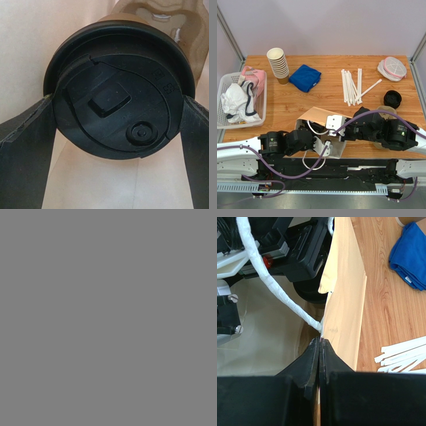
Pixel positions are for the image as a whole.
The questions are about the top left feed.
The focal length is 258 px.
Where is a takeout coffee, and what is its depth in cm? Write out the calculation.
Location: (120, 90)
Endpoints: (57, 50), (179, 126)
Size in pixels = √((179 - 57)² + (126 - 50)²) = 144 px
Real size ≈ 7.8 cm
Distance from the camera = focal length × real size / size in pixels = 258 × 7.8 / 144 = 14.0 cm
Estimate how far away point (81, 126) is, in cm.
14.2
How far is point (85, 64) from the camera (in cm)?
12.7
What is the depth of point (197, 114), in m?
0.114
